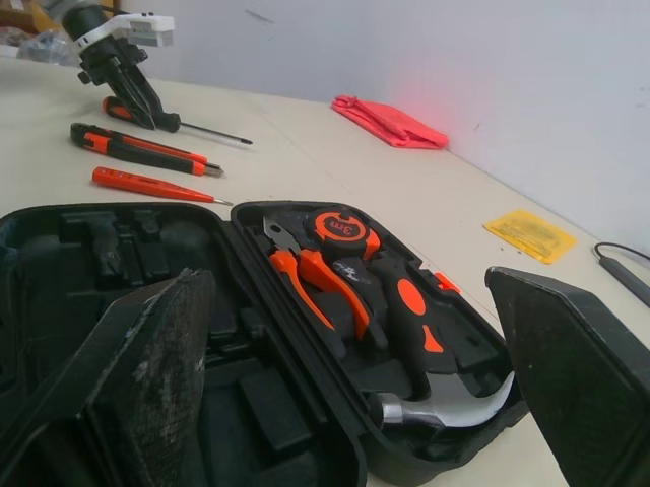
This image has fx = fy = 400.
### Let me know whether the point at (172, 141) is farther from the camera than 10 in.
Yes.

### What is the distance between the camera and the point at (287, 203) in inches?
Roughly 14.5 in.

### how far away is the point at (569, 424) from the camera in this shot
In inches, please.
Roughly 2.7 in.

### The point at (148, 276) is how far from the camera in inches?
Roughly 10.3 in.

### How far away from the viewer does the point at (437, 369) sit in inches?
Roughly 9.6 in.

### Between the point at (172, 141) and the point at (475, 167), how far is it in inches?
Roughly 22.2 in.

